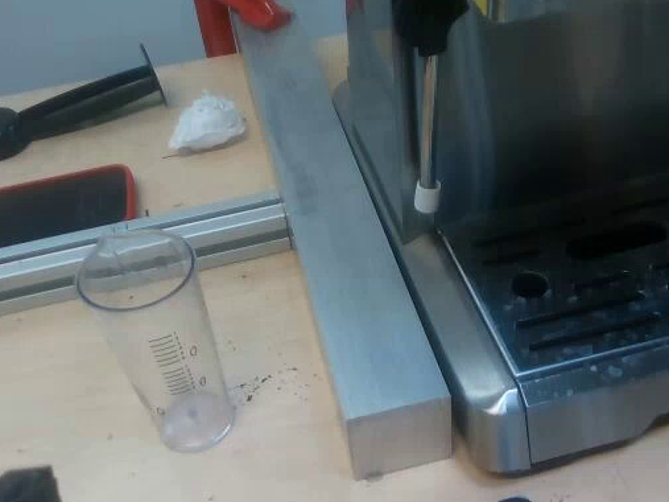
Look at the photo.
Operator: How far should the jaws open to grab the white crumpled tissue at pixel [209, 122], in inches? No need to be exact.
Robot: 2
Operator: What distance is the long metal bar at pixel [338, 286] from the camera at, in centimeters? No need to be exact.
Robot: 43
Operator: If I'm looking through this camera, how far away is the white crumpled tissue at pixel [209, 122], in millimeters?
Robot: 605
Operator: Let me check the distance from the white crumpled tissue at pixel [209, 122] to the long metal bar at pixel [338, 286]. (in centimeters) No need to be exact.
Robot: 25
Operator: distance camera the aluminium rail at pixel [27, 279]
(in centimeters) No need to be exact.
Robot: 50
